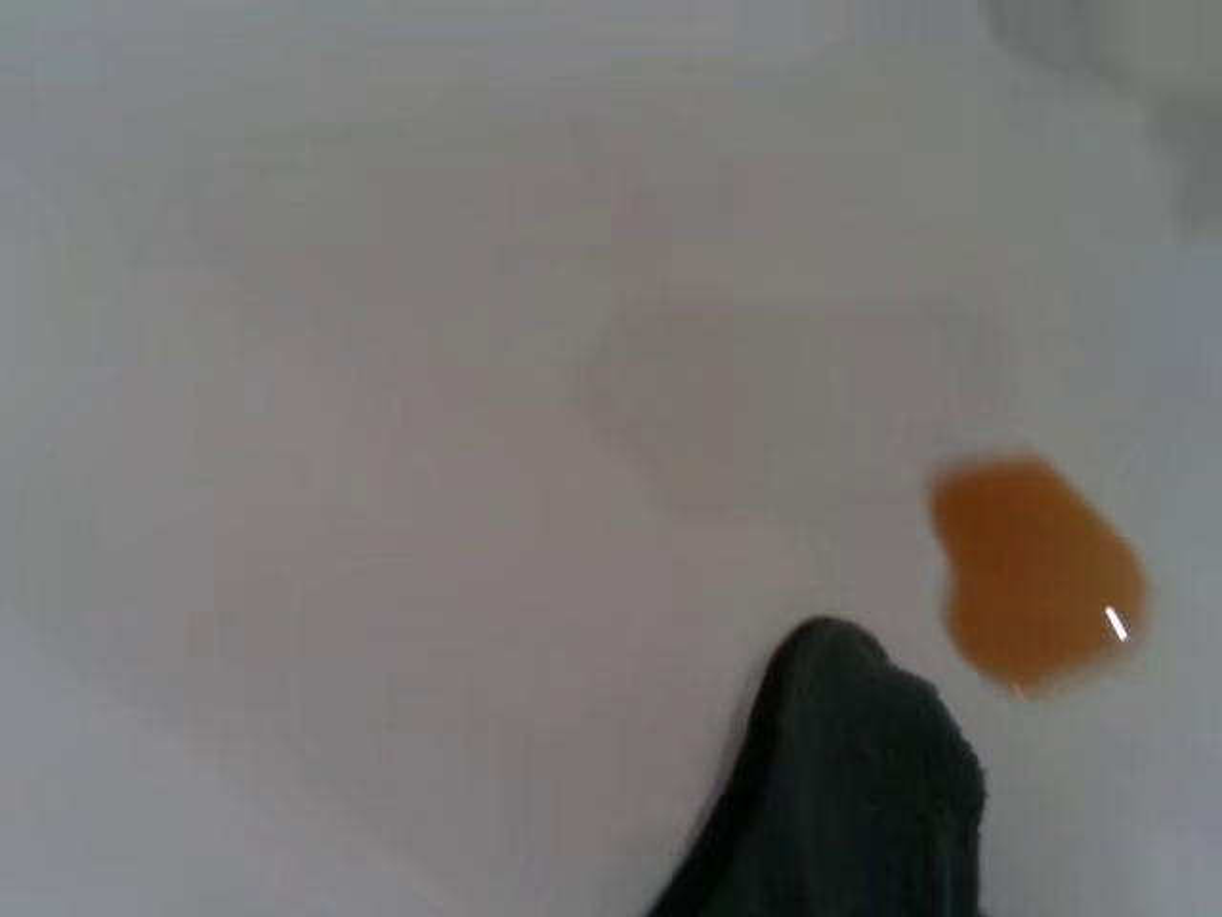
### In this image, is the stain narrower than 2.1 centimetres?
no

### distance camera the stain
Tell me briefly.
The stain appears at a camera distance of 26.5 centimetres.

